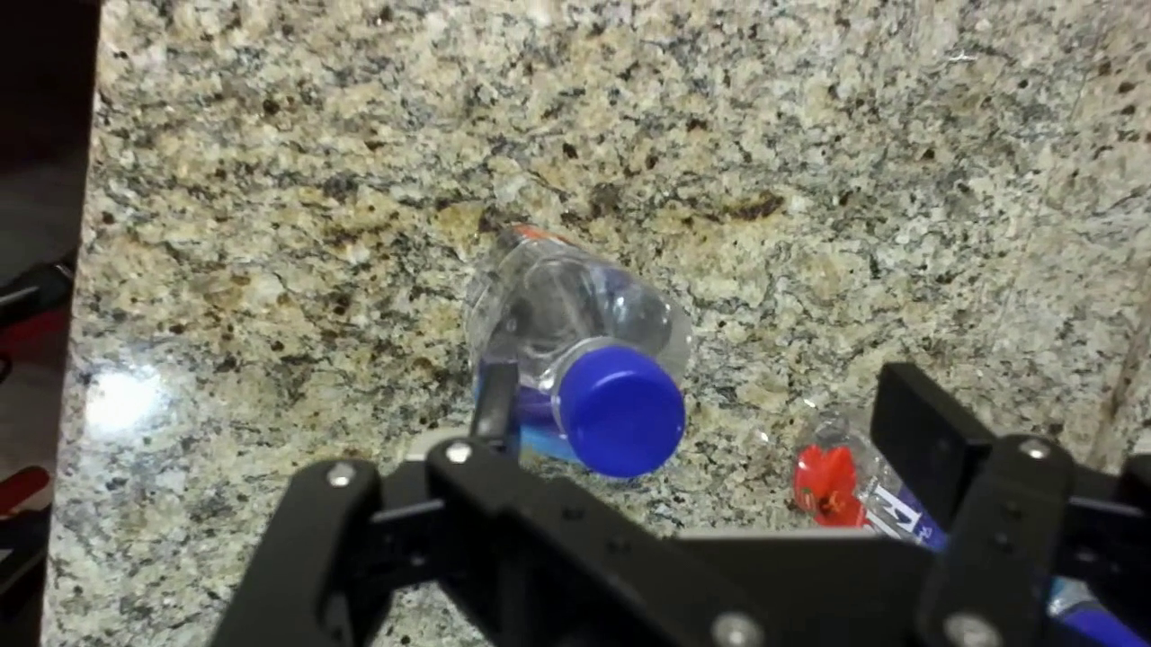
Work out how far the blue cap at pixel (621, 401) is from the camera's viewpoint.
roughly 0.160 metres
How broad is the blue cap at pixel (621, 401)?
roughly 0.029 metres
